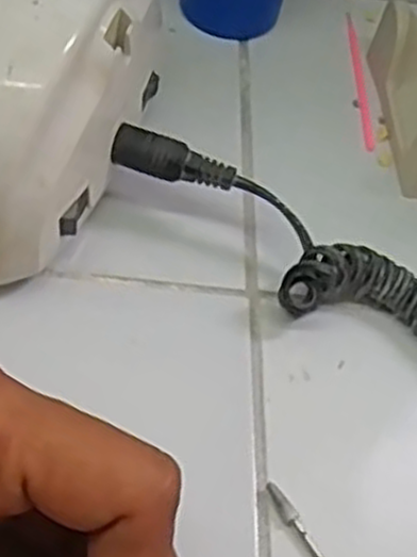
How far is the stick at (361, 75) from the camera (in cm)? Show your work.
Endpoints: (349, 13), (371, 151)
True size ≈ 6.6 cm
Apparent size = √((371 - 349)² + (151 - 13)²) = 140 px
Focal length ≈ 820 px
Distance = focal length × true size / apparent size = 820 × 6.6 / 140 = 38.7 cm
